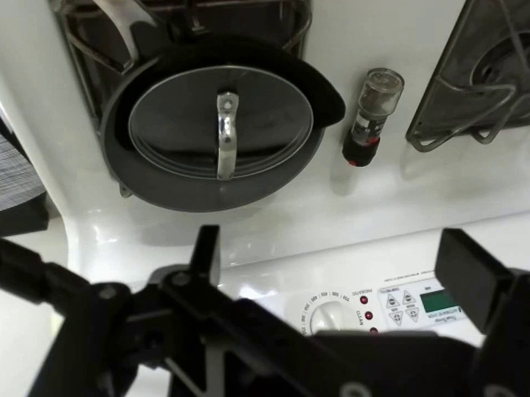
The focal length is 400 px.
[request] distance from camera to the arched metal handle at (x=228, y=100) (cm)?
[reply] 32.3cm, roughly.
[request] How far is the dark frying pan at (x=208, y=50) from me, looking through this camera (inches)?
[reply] It's about 11.2in away.
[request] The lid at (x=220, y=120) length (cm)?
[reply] My estimate is 16.4cm.
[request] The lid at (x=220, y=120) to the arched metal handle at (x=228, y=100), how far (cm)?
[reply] About 2.1cm, straight-line.
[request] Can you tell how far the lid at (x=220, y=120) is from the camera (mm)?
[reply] Estimated at 338mm.
